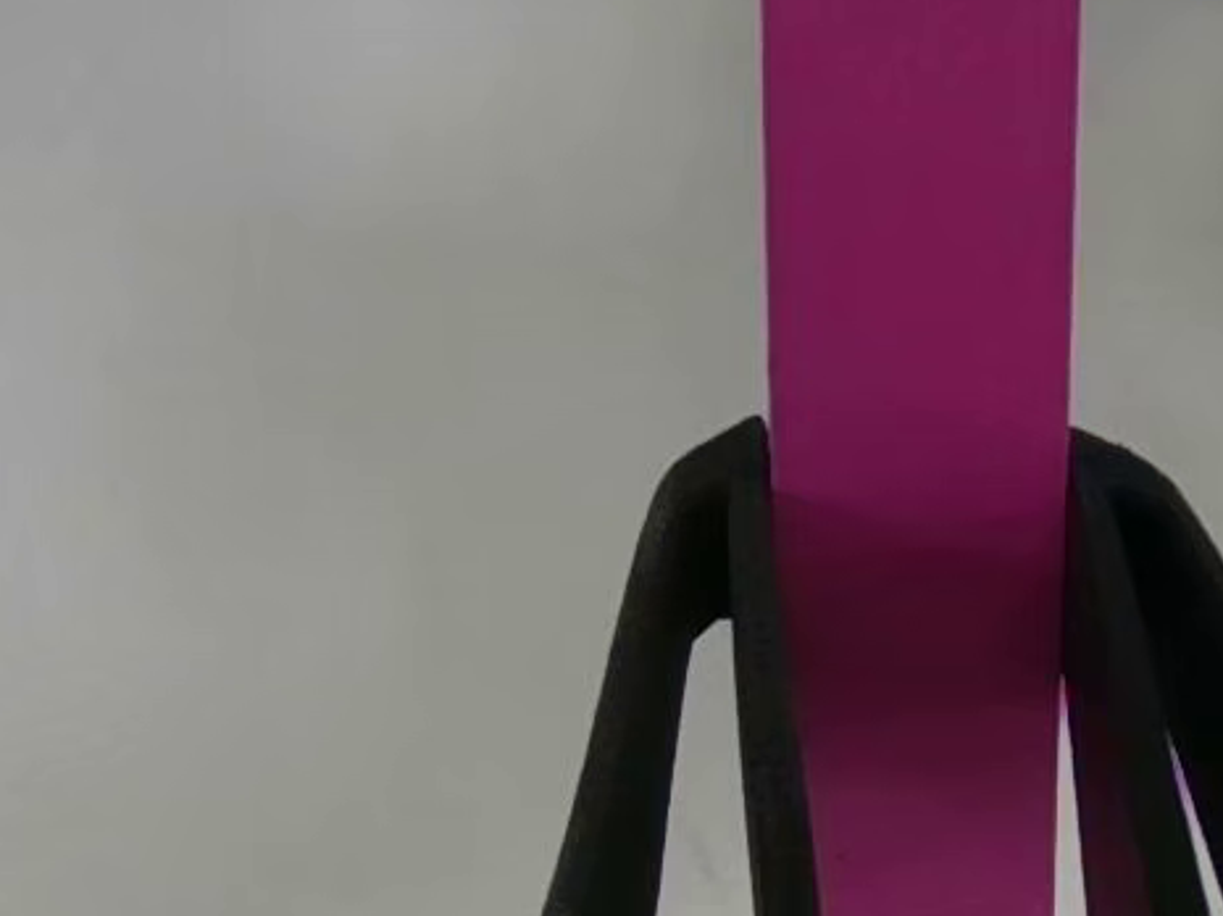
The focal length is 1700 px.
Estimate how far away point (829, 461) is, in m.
0.116
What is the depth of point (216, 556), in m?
0.202
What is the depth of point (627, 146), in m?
0.200
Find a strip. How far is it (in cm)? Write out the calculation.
Location: (916, 148)
Endpoints: (771, 467), (1066, 467)
Span in the image = 1066 − 771 = 295 px
Real span ≈ 2.0 cm
Distance from the camera = focal length × real span / span in the image = 1700 × 2.0 / 295 = 11.5 cm
